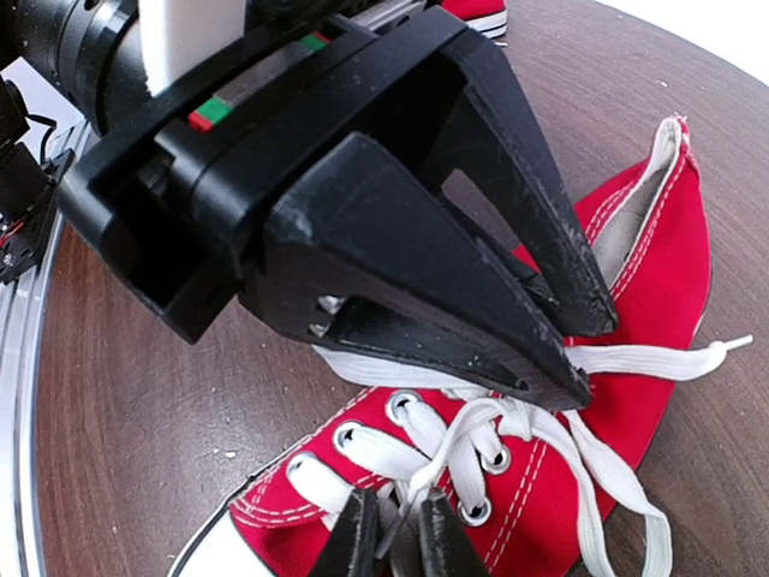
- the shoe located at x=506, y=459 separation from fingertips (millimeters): 33
